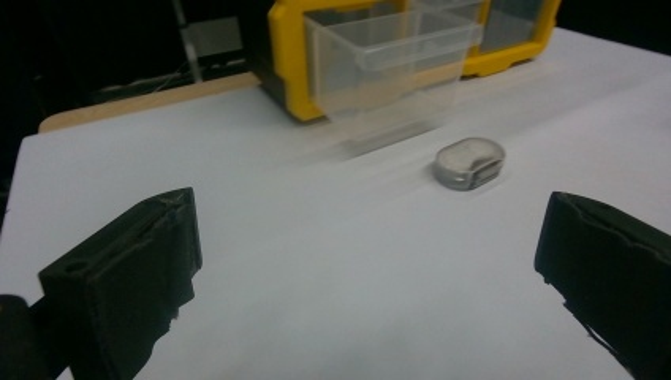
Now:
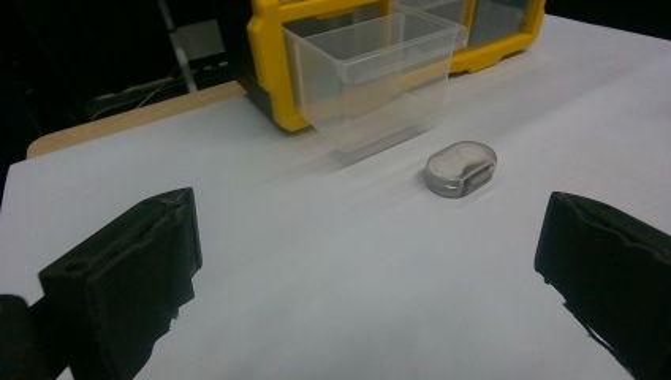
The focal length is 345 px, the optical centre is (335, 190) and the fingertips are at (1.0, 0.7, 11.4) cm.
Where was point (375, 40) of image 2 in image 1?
[391, 35]
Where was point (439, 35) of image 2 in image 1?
[454, 31]
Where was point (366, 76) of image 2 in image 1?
[384, 65]
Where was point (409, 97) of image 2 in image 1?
[421, 95]
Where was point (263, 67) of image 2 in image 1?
[281, 53]
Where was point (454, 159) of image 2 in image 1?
[463, 154]
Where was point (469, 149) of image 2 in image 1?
[478, 145]
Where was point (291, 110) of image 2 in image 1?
[306, 98]
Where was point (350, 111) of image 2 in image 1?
[364, 105]
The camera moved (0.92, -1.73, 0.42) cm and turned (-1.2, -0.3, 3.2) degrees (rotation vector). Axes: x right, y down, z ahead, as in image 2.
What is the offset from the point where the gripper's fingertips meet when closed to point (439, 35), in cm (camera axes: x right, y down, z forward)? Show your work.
Match in image 1: (454, 31)
Lens distortion: small
Corrected for the turn = (454, 31) rotated by (1.2, 0.3, -3.2) degrees = (448, 15)
Disparity in y = 15 - 35 = -20 px
Pixels from centre = 15 - 190 = -175 px
Depth = (focal length * move down - pixels from centre * move ahead) / disparity = (345 * (-1.73) - (-175) * 0.42) / (-20) = (-596.85 - (-73.5)) / (-20) = -523.35 / (-20) = 26.2 cm
Right of the camera = (x - centre x) * depth / focal length = (439 - 335) * 26.2 / 345 = 7.9 cm
Down from the camera = (y - centre y) * depth / focal length = (35 - 190) * 26.2 / 345 = -11.8 cm
From the fingertips = (right, down, depth) - fingertips = (7.9, -11.8, 26.2) - (1.0, 0.7, 11.4) = (6.9, -12.5, 14.8) cm
Would closing now pinch that exact spot? no
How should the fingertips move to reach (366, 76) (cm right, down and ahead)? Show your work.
Match in image 1: (384, 65)
Lens distortion: small
Corrected for the turn = (384, 65) rotated by (1.2, 0.3, -3.2) degrees = (379, 54)
Disparity in y = 54 - 76 = -22 px
Pixels from centre = 54 - 190 = -136 px
Depth = (focal length * move down - pixels from centre * move ahead) / disparity = (345 * (-1.73) - (-136) * 0.42) / (-22) = (-596.85 - (-57.12)) / (-22) = -539.73 / (-22) = 24.5 cm
Right of the camera = (x - centre x) * depth / focal length = (366 - 335) * 24.5 / 345 = 2.2 cm
Down from the camera = (y - centre y) * depth / focal length = (76 - 190) * 24.5 / 345 = -8.1 cm
From the fingertips = (right, down, depth) - fingertips = (2.2, -8.1, 24.5) - (1.0, 0.7, 11.4) = (1.2, -8.8, 13.1) cm
Would closing now pinch that exact spot? no
